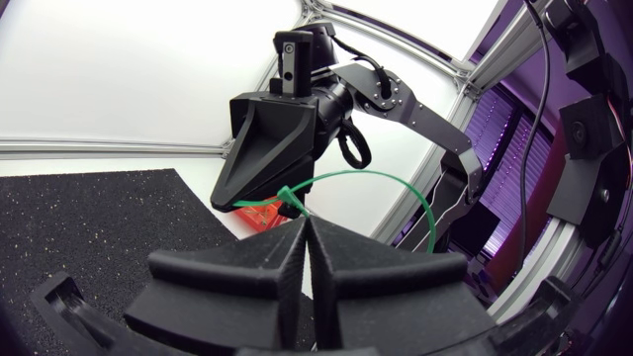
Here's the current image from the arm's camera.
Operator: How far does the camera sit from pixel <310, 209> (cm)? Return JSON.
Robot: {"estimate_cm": 86.2}
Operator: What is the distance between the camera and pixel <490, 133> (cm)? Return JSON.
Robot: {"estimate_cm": 199.4}
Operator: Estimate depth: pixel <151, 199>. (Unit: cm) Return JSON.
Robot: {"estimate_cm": 43.6}
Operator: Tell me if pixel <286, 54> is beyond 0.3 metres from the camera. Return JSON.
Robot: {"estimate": false}
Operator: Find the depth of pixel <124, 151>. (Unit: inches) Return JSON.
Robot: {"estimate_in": 19.4}
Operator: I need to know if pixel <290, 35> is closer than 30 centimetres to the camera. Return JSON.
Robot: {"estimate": true}
